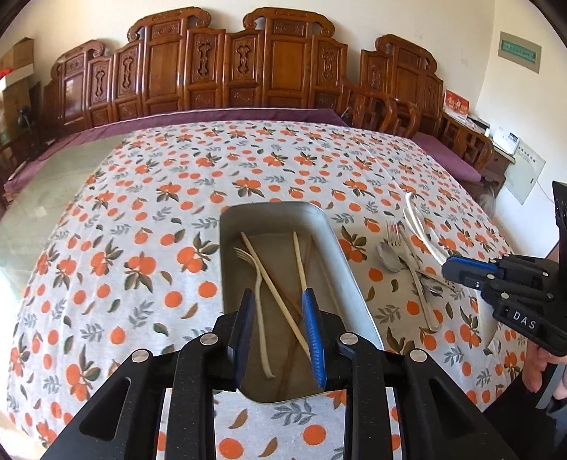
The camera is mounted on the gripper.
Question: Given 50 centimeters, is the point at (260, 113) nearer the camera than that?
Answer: no

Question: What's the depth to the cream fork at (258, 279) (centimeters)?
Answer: 24.5 centimeters

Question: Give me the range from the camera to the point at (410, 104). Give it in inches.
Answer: 30.4 inches

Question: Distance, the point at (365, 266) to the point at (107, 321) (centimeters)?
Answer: 32.8 centimeters

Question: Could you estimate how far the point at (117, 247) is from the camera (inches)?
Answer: 10.4 inches

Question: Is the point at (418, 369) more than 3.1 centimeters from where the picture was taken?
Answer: yes

